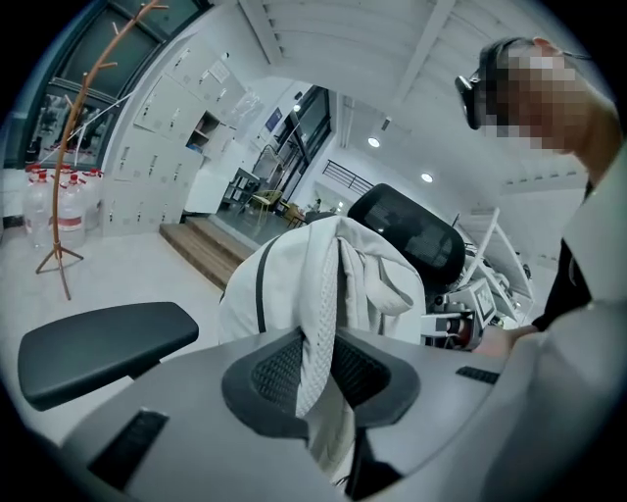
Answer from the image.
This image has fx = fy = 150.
The camera is separated from the point at column 430, row 298 by 344 millimetres.
Looking at the point at column 202, row 246 and the point at column 374, row 202, the one further back is the point at column 202, row 246.
From where the picture was taken, the point at column 273, row 158 is about 2956 millimetres away.
Checking the point at column 411, row 225 against the point at column 405, row 181, the farther from the camera turns out to be the point at column 405, row 181.
As far as I can tell, the point at column 377, row 217 is 359 millimetres from the camera.
Going straight from the point at column 377, row 217 to the point at column 374, row 202 covers 39 millimetres.
